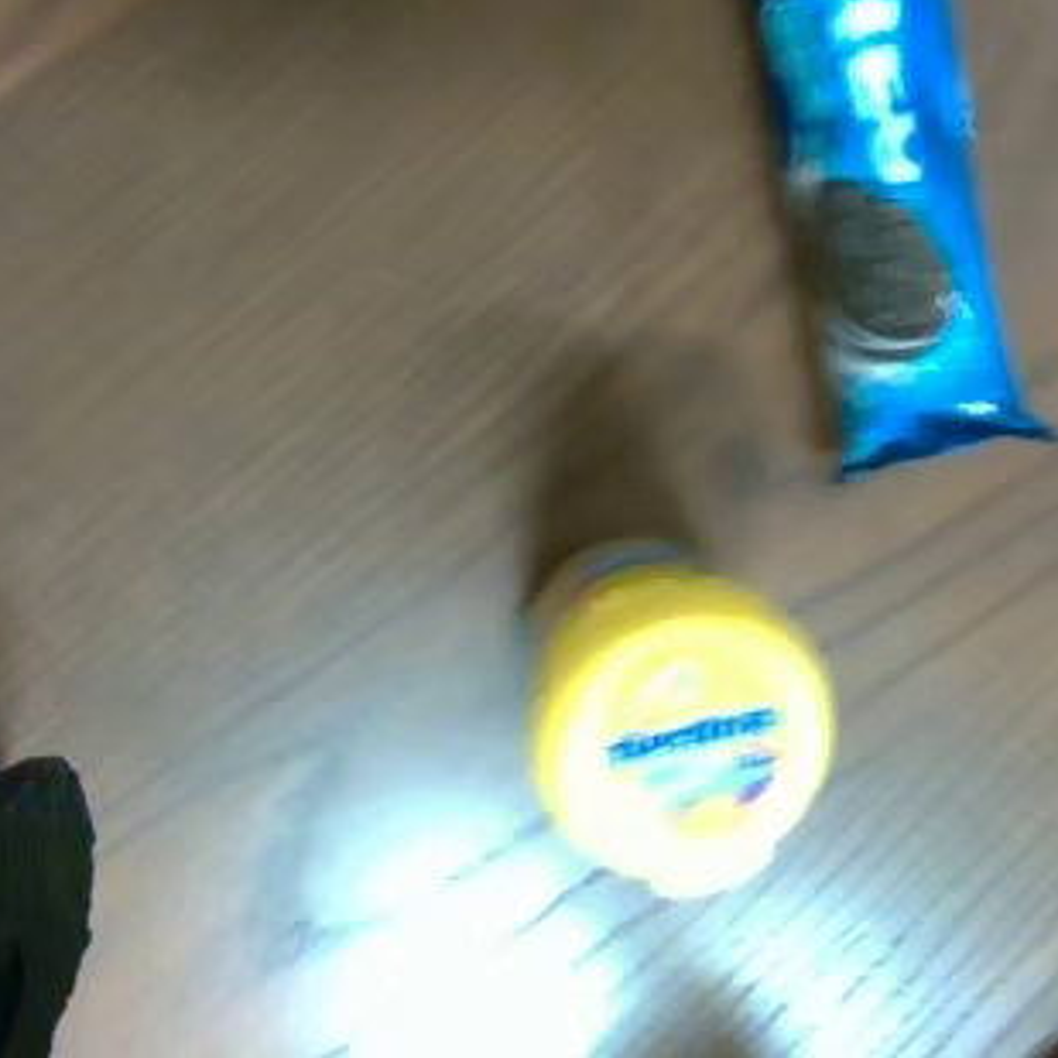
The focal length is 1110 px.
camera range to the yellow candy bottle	20 cm.
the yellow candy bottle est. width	6 cm.
